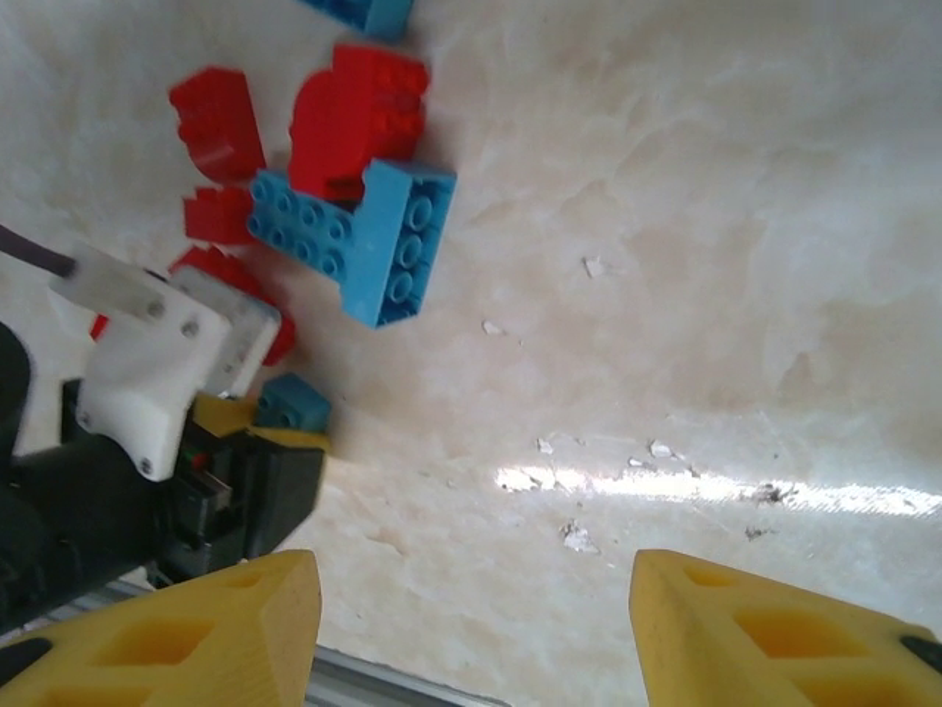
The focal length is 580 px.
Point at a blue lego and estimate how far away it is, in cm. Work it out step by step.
Pixel: (289, 404)
Edges: (259, 398), (330, 405)
Apparent size = sqrt((330 - 259)^2 + (405 - 398)^2) = 71 px
Real size ≈ 3.8 cm
Distance from the camera = focal length * real size / apparent size = 580 * 3.8 / 71 = 31.0 cm
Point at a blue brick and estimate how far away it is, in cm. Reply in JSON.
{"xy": [401, 214], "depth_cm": 21.4}
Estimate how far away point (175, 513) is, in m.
0.226
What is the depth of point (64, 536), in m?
0.193
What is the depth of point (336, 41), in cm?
24.6
